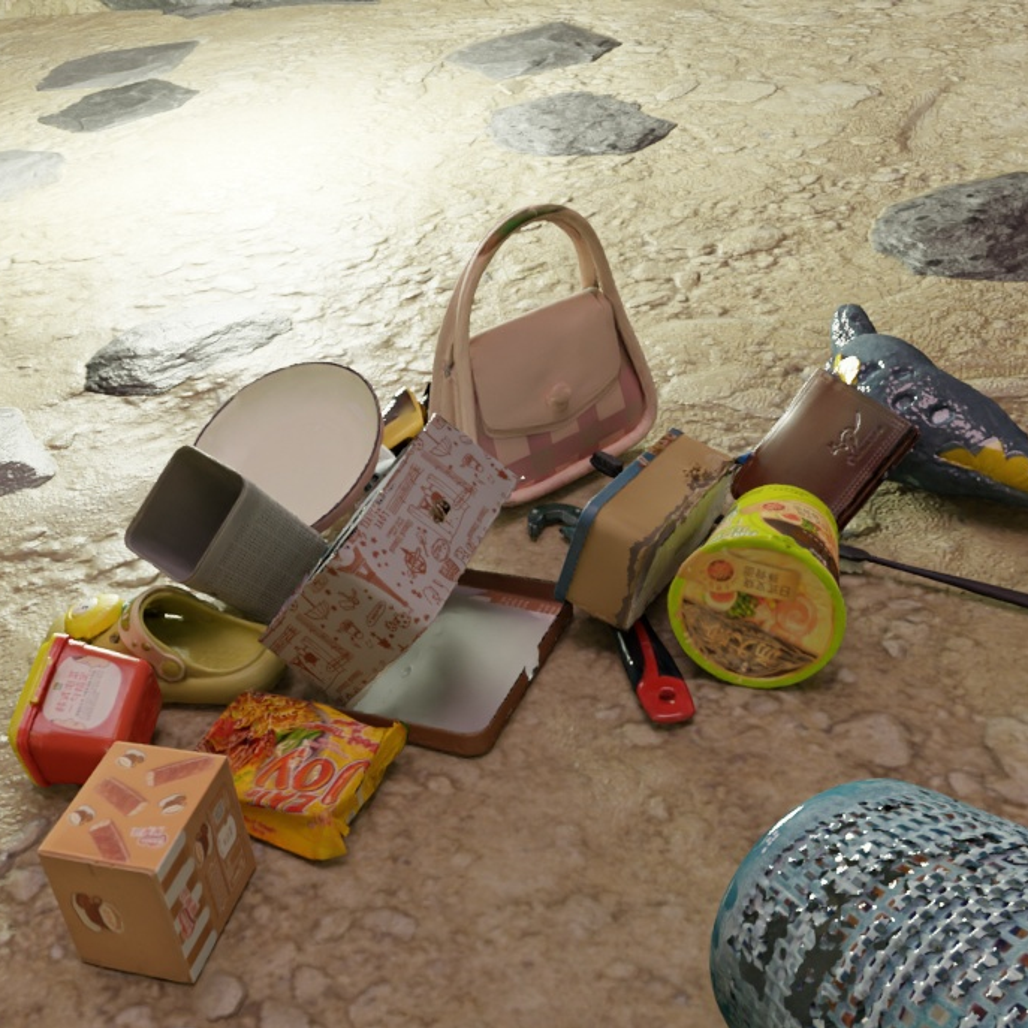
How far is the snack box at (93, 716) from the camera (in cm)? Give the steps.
Edges: (14, 710), (160, 710)
True size ≈ 9.8 cm
Size in the image = 160 − 14 = 146 px
Focal length ≈ 1370 px
Distance from the camera = focal length × true size ÷ size in the image = 1370 × 9.8 ÷ 146 = 92.0 cm
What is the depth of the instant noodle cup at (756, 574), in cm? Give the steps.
Edges: (759, 486), (759, 689)
True size ≈ 13.7 cm
Size in the image = 689 − 486 = 203 px
Distance from the camera = focal length × true size ÷ size in the image = 1370 × 13.7 ÷ 203 = 92.5 cm
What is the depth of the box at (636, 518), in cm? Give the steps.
Edges: (708, 445), (574, 606)
True size ≈ 15.0 cm
Size in the image = √((708 − 574)² + (606 − 445)²) = 209 px
Distance from the camera = focal length × true size ÷ size in the image = 1370 × 15.0 ÷ 209 = 98.3 cm
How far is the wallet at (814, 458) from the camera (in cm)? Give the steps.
Edges: (833, 372), (737, 496)
True size ≈ 11.9 cm
Size in the image = √((833 − 737)² + (496 − 372)²) = 157 px
Distance from the camera = focal length × true size ÷ size in the image = 1370 × 11.9 ÷ 157 = 103.8 cm
